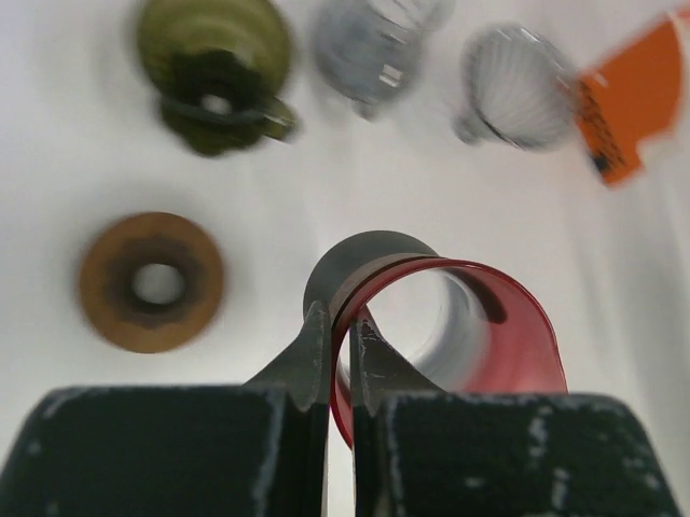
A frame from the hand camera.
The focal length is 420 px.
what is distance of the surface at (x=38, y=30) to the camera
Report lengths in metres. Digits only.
0.317
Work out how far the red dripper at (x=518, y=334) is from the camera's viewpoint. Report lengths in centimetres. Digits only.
16.5
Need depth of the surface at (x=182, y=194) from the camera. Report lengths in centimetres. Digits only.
33.1
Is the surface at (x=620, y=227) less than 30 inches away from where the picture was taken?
Yes.
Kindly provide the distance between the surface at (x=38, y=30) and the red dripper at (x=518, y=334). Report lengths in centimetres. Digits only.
39.5
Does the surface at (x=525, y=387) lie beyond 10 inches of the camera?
No.
